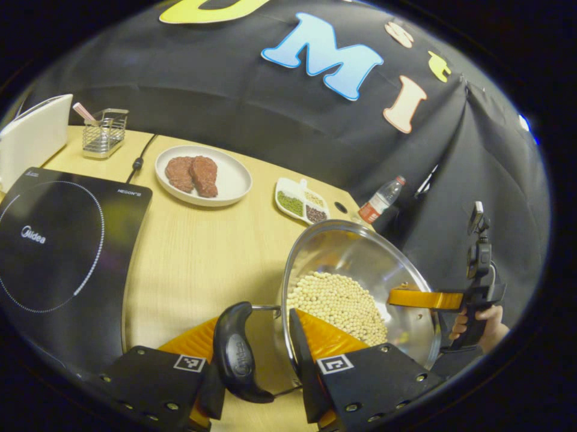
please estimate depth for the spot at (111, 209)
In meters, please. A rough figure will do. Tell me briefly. 0.16 m or so.
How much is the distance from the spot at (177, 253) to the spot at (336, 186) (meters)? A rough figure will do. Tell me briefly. Approximately 0.70 m.
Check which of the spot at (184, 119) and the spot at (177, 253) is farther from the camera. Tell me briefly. The spot at (184, 119) lies farther out.
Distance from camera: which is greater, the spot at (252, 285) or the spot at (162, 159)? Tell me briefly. It would be the spot at (162, 159).
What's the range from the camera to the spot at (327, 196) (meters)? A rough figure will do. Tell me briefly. Close to 0.66 m.
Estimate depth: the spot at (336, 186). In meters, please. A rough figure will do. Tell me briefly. Maybe 0.80 m.
